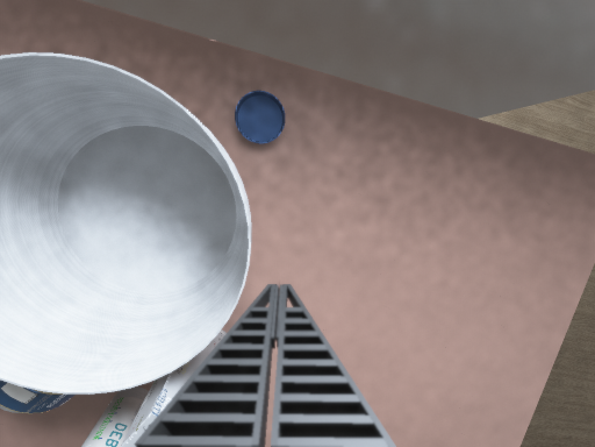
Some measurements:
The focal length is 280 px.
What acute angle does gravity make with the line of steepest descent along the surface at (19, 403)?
74 deg
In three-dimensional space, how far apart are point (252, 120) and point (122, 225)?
17.2 cm
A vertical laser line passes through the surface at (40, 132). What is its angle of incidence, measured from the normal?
79 deg
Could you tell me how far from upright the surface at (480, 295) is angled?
90 deg
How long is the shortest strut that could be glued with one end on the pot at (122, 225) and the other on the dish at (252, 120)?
3.1 cm
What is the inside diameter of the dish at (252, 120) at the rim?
4.8 cm
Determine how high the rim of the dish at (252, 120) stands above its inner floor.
0.9 cm
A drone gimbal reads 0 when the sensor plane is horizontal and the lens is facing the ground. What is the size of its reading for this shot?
13 deg
